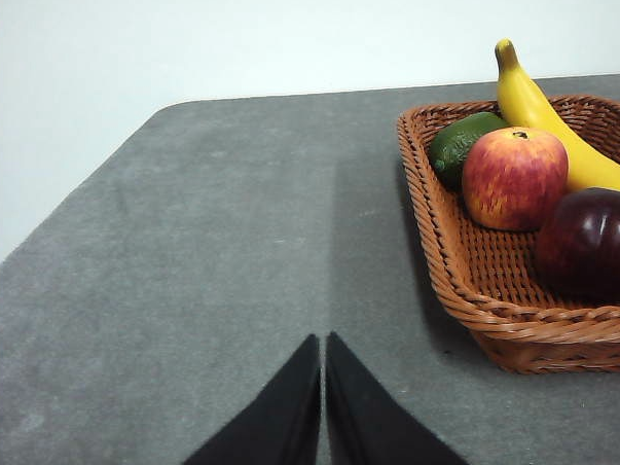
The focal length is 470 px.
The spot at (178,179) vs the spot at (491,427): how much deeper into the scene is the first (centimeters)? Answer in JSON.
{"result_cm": 26.4}
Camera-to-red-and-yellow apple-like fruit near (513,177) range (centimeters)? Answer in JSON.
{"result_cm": 30.4}
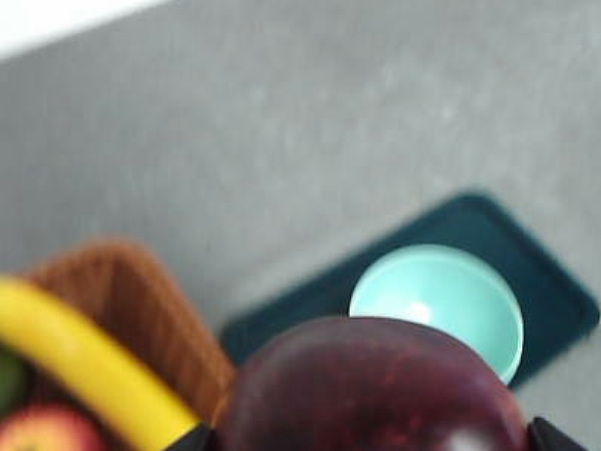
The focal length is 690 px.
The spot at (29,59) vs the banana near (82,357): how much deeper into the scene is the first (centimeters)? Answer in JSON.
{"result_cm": 24.3}
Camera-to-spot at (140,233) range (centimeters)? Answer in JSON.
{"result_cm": 56.1}
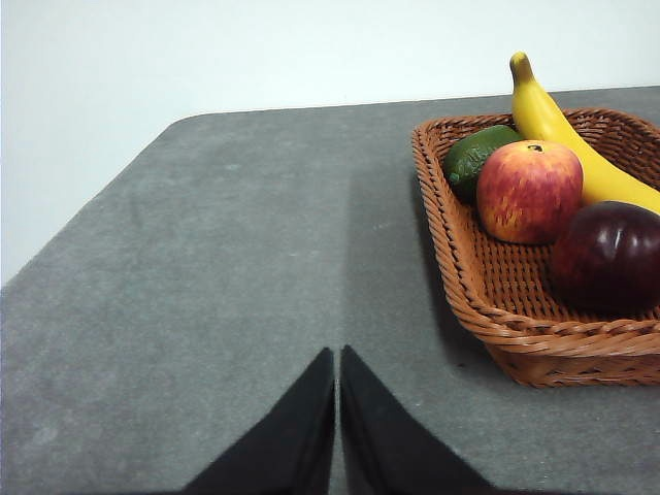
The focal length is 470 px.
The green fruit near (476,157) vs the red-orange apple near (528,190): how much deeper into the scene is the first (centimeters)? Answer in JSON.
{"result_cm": 6.0}
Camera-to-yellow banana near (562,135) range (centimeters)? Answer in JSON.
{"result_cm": 36.7}
